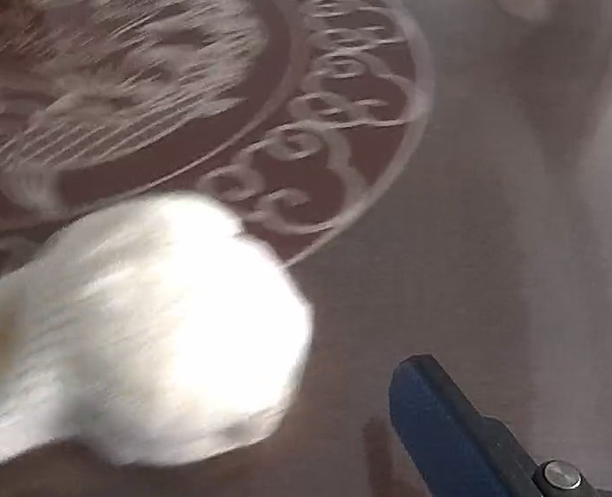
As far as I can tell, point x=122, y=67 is 21.1 cm from the camera.
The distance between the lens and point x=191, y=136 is 18.5 cm.
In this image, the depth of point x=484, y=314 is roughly 14.8 cm.
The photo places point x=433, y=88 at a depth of 20.9 cm.
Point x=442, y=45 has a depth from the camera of 23.0 cm.
